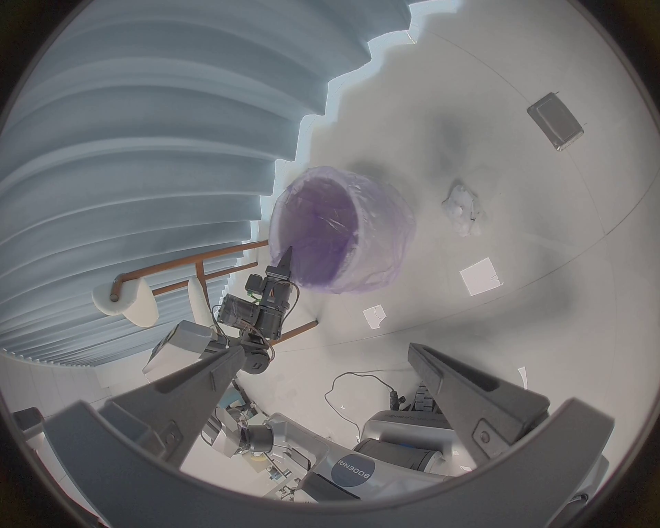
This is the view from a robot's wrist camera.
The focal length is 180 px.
please estimate depth for pixel (448, 139)

32.4 cm

Tell me which of pixel (219, 143) and pixel (183, 219) sits nearer to the lens.

pixel (219, 143)

Of pixel (436, 245) and pixel (278, 303), which sits deeper in the scene?

pixel (436, 245)

